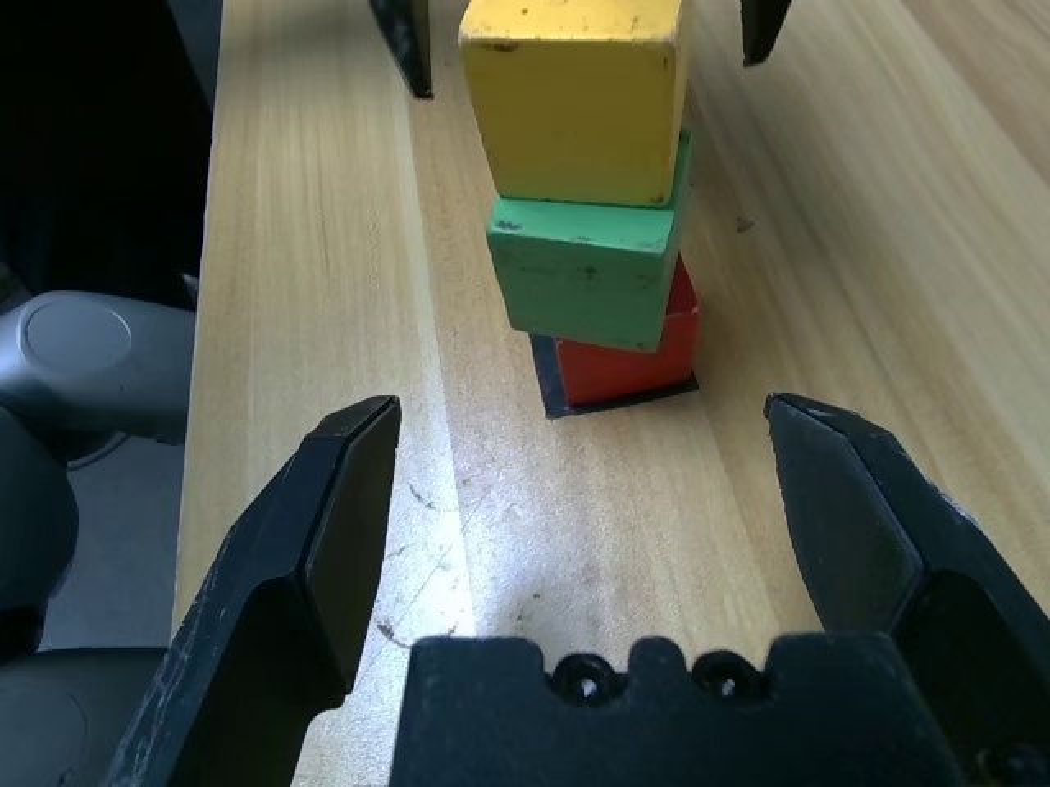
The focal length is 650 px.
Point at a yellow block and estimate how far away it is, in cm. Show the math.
Location: (578, 81)
Edges: (473, 102), (683, 102)
Span in the image = 683 - 473 = 210 px
Physical span ~ 4.1 cm
Depth = focal length * physical span / span in the image = 650 * 4.1 / 210 = 12.7 cm
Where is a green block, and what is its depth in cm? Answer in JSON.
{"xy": [584, 271], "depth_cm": 14.9}
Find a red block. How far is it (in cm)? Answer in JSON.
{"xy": [596, 373], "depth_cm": 19.3}
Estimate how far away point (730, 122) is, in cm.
25.9
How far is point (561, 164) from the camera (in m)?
0.138
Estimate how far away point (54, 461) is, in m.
0.404
